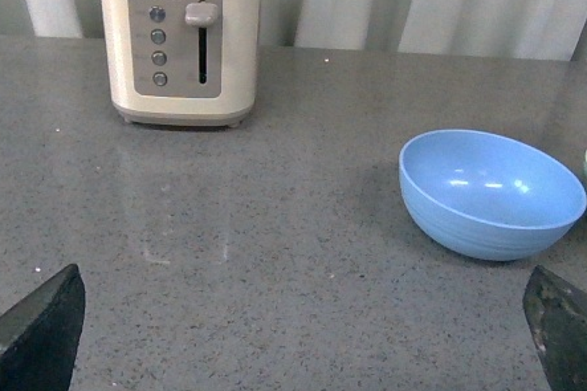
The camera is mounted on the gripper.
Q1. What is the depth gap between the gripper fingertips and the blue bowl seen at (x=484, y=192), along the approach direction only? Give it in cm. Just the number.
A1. 30.1

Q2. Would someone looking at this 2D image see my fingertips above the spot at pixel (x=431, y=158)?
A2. no

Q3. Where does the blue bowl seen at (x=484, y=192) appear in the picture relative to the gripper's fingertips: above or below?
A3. above

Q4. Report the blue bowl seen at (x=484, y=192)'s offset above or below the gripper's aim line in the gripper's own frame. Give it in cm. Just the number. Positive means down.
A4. 16.8

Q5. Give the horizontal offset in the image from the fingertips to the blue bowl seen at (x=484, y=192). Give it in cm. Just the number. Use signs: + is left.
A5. -19.0

